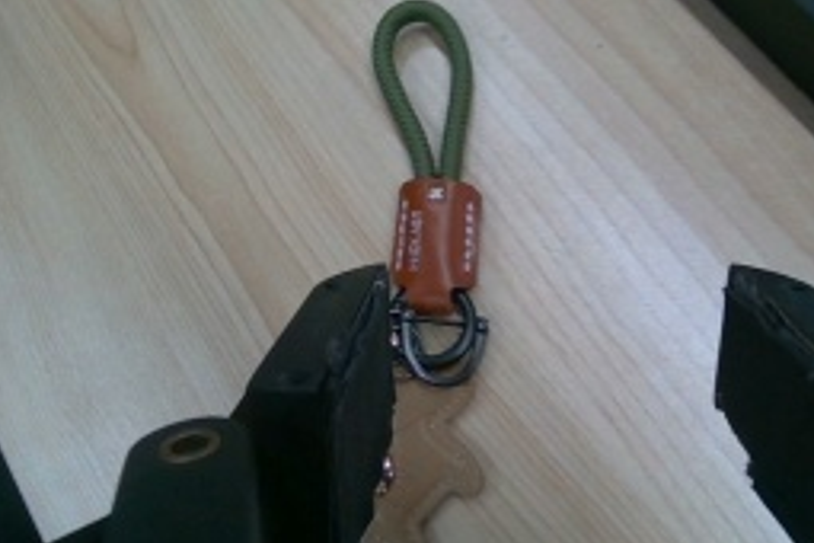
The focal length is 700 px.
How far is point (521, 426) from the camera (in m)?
0.198
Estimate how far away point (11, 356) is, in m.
0.219
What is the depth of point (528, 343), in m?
0.203
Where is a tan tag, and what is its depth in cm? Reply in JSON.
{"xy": [438, 471], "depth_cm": 19.3}
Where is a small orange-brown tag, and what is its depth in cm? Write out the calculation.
Position in the image: (435, 269)
Edge pixels: (432, 315), (440, 181)
Apparent size = sqrt((440 - 432)^2 + (315 - 181)^2) = 134 px
Physical size: about 4.0 cm
Distance = focal length * physical size / apparent size = 700 * 4.0 / 134 = 20.9 cm
